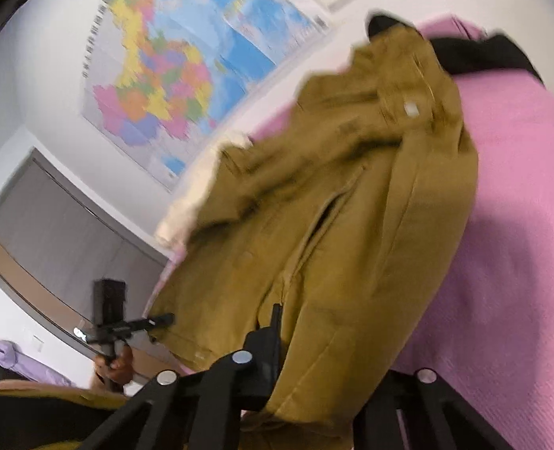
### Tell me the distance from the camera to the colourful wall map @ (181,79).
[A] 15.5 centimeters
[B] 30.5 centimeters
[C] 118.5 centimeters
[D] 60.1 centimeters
[D] 60.1 centimeters

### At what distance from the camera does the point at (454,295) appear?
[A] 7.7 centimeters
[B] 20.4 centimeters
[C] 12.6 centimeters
[C] 12.6 centimeters

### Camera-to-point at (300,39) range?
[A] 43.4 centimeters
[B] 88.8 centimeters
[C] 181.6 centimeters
[A] 43.4 centimeters

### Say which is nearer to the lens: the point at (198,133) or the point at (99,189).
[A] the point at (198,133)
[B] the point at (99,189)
[A] the point at (198,133)

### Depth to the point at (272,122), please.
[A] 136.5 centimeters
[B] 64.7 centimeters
[B] 64.7 centimeters

